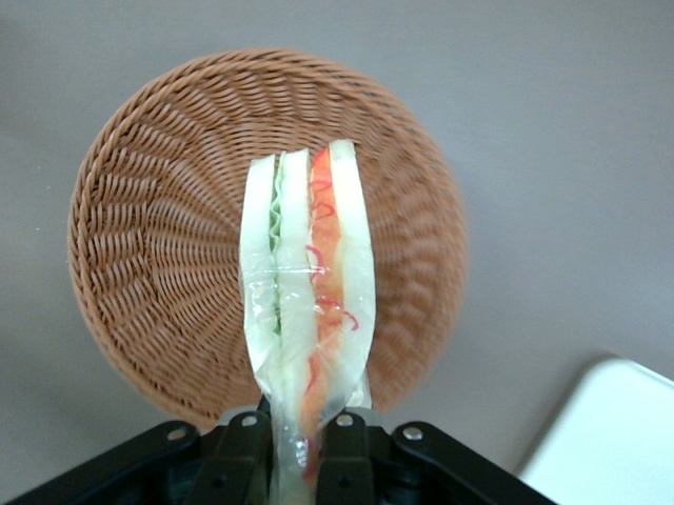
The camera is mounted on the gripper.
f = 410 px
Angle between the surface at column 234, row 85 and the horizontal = 61 degrees
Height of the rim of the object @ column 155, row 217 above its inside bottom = 4.6 cm
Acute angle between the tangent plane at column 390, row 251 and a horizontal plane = 11 degrees
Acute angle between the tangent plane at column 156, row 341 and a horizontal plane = 58 degrees
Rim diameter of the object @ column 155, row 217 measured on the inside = 26.8 cm
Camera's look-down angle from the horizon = 81 degrees
